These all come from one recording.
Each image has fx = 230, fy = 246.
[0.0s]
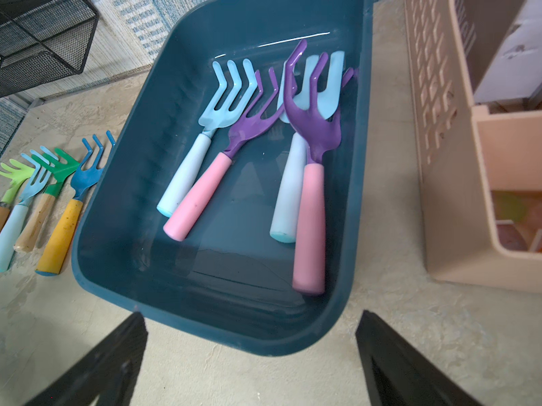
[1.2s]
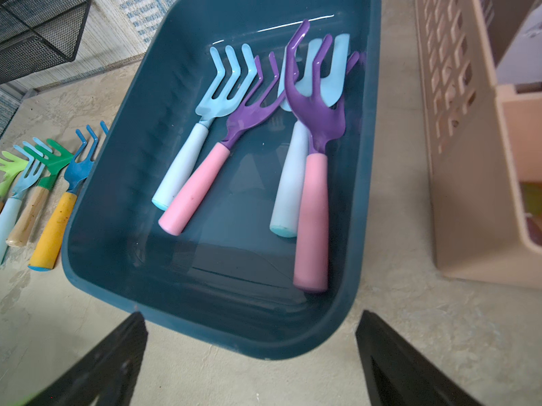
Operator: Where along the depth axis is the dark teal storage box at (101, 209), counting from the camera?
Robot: 21.6 cm.
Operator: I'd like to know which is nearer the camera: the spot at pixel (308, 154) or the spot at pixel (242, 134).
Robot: The spot at pixel (308, 154).
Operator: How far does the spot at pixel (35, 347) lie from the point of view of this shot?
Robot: 25.1 cm.
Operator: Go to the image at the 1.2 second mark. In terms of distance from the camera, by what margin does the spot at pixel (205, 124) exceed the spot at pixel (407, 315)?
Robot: 10.4 cm.
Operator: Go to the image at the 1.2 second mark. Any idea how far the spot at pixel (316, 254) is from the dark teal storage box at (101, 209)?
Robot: 21.0 cm.
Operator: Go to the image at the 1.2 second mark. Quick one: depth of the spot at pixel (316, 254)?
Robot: 17.3 cm.
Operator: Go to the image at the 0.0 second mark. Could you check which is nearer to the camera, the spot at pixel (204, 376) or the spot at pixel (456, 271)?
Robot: The spot at pixel (456, 271).
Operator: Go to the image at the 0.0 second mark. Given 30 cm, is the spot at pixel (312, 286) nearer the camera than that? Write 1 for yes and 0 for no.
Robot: 1
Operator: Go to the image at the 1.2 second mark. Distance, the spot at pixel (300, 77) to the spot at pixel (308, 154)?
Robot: 10.6 cm.
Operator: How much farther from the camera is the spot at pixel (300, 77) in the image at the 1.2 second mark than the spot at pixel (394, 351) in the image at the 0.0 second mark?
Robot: 18.3 cm.
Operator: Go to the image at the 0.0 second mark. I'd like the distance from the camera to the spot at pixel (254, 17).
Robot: 30.1 cm.
